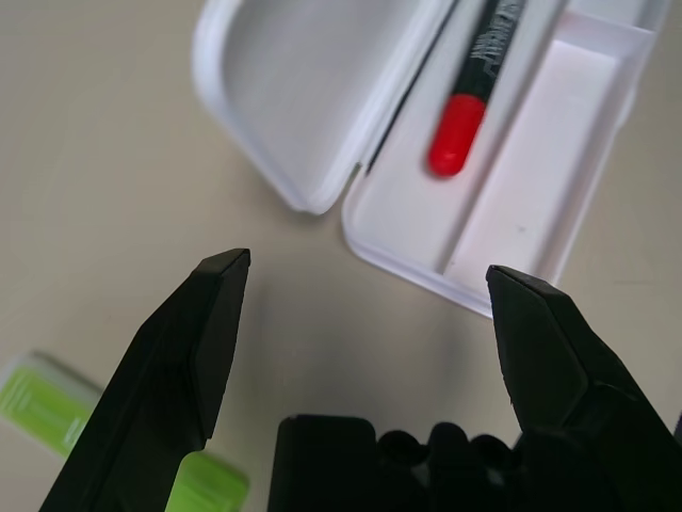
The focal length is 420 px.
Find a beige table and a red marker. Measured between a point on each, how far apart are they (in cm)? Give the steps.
Beige table: pixel (107, 160), depth ~ 20.2 cm
Red marker: pixel (469, 107), depth ~ 17.4 cm
Offset in the image plane ~ 16.6 cm
Depth offset = 20.2 - 17.4 = 2.8 cm
Distance = sqrt(offset in the image plane**2 + depth offset**2) = sqrt(16.6**2 + 2.8**2) = 16.8 cm
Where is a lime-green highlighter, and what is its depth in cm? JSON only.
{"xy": [43, 411], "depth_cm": 16.3}
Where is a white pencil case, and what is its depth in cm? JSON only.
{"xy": [310, 96], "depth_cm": 14.6}
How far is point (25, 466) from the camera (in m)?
0.17
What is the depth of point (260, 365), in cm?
17.0
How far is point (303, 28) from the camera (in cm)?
12.9
